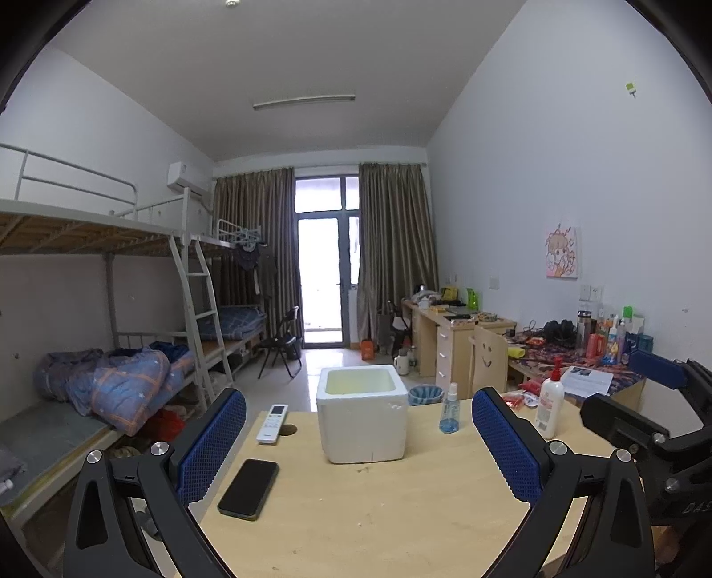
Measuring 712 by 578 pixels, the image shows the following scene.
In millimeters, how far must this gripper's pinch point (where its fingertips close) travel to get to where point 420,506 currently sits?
403

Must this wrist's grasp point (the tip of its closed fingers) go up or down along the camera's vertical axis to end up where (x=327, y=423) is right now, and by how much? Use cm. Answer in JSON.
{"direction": "down", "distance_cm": 18.2}

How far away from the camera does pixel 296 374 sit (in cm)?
303.8

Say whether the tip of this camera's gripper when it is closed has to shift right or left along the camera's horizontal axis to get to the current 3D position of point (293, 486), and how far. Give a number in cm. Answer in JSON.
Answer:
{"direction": "left", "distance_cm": 12.4}

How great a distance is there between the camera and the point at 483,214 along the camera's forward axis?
2.29 m

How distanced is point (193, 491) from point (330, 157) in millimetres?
4372

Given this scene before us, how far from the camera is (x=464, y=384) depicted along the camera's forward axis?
192.4 centimetres

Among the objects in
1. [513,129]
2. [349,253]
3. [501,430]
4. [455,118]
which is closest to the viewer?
[501,430]

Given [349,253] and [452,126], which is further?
[349,253]

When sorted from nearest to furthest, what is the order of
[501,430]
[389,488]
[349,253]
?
[501,430] → [389,488] → [349,253]

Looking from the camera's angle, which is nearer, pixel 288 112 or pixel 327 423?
pixel 327 423

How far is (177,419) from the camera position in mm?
1452

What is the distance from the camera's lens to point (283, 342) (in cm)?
299.6

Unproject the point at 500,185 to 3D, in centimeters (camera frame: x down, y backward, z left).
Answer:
(-104.1, -190.3, -119.1)

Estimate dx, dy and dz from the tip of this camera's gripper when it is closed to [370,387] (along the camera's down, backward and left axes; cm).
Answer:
(15.7, -51.9, -3.0)

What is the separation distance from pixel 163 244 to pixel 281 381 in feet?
6.01

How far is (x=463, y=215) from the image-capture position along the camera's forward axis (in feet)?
9.09

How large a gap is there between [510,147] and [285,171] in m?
3.17

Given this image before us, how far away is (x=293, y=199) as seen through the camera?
3.73 meters

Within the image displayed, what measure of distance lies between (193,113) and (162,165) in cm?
72.4

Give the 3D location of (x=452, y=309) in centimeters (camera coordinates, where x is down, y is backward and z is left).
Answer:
(0.3, -258.2, -92.8)

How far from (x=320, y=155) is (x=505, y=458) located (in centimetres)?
440.1

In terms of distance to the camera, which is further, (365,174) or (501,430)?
(365,174)

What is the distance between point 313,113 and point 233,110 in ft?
3.26

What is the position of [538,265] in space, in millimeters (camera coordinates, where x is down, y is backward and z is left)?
(-301, -1557, -1228)

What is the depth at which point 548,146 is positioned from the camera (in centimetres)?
119.7

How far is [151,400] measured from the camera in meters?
1.07
